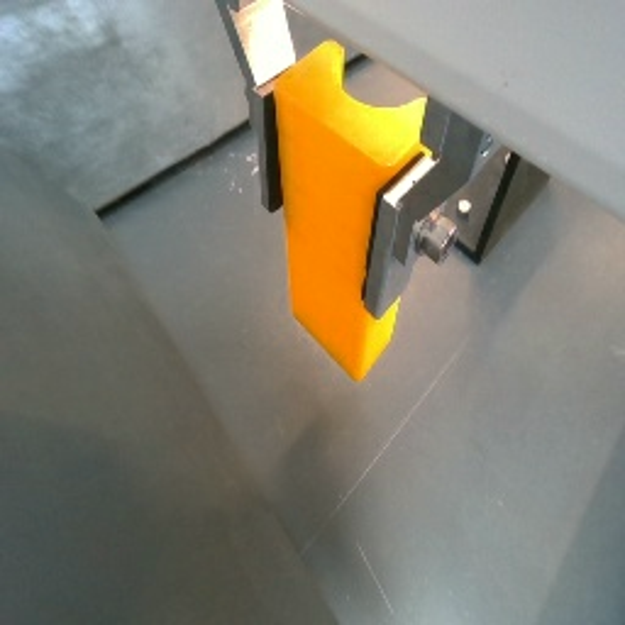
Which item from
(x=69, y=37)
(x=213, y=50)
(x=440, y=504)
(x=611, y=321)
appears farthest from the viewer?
(x=213, y=50)

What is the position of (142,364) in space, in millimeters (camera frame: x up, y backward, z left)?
(-21, -210, 89)

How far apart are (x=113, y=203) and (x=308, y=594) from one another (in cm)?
26.9

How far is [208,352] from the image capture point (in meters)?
0.25

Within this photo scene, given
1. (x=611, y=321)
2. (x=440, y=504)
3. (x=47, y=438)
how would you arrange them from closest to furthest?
(x=47, y=438) < (x=440, y=504) < (x=611, y=321)

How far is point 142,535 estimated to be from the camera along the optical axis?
0.14 metres

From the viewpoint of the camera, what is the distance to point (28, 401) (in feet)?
0.48

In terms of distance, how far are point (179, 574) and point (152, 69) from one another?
307mm

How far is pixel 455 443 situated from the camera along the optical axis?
22.7cm

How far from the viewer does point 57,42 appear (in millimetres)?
293

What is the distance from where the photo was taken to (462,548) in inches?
7.85

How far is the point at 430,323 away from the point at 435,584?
126mm

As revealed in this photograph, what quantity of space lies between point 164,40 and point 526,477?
370 mm

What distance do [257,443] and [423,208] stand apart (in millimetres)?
158

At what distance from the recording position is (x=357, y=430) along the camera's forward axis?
0.23m

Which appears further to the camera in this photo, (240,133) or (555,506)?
(240,133)

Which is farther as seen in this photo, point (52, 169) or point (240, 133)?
point (240, 133)

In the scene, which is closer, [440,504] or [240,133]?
[440,504]

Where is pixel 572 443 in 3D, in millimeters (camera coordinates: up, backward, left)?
(-58, -228, -161)

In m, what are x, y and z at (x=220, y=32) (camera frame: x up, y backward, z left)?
(0.197, -0.353, 0.078)

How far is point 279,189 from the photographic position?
14.8cm

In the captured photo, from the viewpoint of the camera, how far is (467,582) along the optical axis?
19.2 cm

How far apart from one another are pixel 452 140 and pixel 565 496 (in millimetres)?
197
